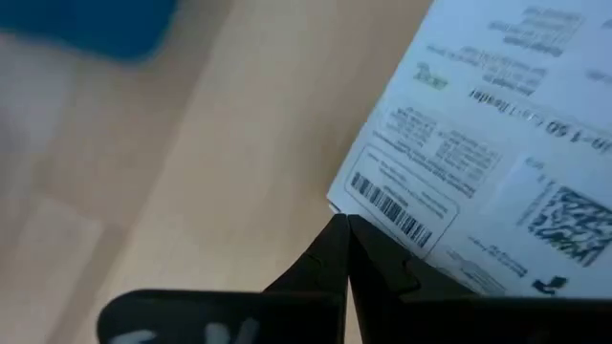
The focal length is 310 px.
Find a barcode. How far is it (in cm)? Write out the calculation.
Position in the image: (413, 228)
Opposite edges: (354, 177), (426, 240)
Size in pixels = √((426 - 354)² + (240 - 177)²) = 96 px
Real size ≈ 3.2 cm
Distance = focal length × real size / size in pixels = 310 × 3.2 / 96 = 10.3 cm
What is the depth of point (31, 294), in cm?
13.2
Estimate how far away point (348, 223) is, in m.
0.095
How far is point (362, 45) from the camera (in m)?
0.129
